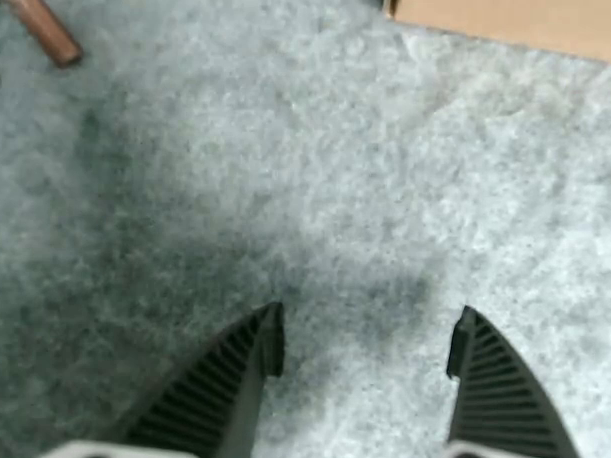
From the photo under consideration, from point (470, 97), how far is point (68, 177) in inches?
4.89

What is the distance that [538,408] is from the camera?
83mm

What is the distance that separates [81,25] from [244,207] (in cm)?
7.9

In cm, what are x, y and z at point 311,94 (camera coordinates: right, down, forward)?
(0.2, -4.2, 14.0)

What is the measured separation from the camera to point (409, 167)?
135 millimetres

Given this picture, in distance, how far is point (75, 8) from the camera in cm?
14.6

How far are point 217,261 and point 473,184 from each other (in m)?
0.079

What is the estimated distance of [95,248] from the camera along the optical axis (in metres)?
0.134

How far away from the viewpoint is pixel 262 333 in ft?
0.349

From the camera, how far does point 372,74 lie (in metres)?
0.140

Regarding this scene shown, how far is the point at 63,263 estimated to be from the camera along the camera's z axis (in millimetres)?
134

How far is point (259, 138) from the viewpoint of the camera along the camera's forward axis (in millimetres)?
138

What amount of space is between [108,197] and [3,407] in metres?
0.066

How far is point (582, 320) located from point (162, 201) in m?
0.126

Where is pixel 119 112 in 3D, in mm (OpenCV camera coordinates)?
(-57, -36, 141)

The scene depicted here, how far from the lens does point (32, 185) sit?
138 mm

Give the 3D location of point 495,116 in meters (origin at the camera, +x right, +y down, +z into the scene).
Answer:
(0.058, -0.034, 0.136)

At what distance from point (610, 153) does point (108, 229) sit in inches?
5.96
